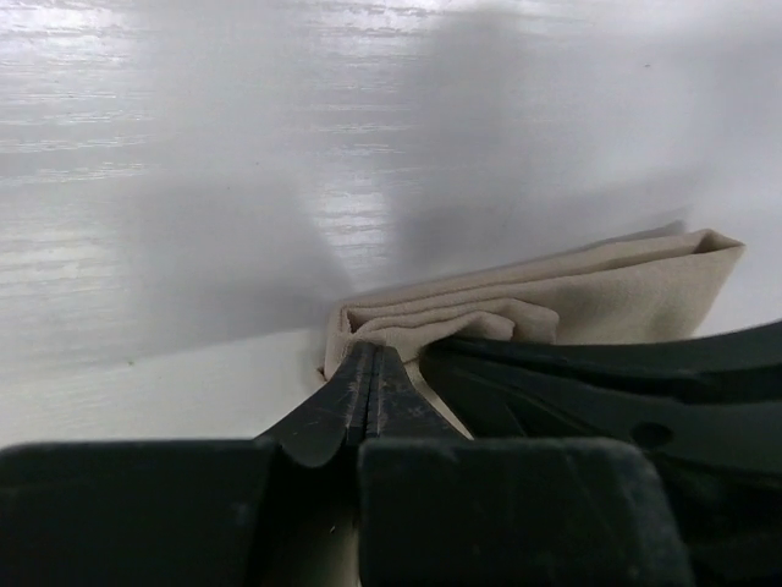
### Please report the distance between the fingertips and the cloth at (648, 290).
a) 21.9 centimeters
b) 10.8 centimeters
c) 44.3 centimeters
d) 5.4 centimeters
b) 10.8 centimeters

